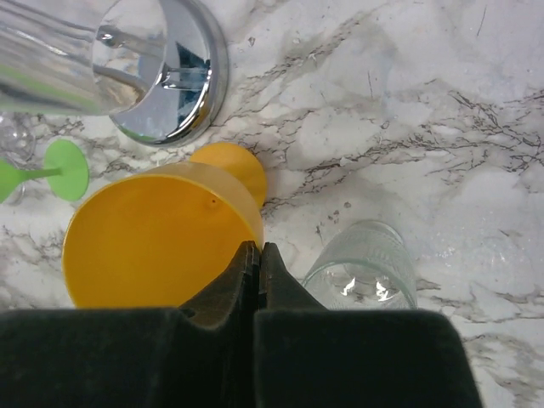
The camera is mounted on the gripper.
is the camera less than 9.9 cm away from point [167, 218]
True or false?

False.

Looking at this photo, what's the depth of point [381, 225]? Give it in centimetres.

The camera is 27.9 cm from point [381, 225].

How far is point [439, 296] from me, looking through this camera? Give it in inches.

I'd estimate 10.9 in.

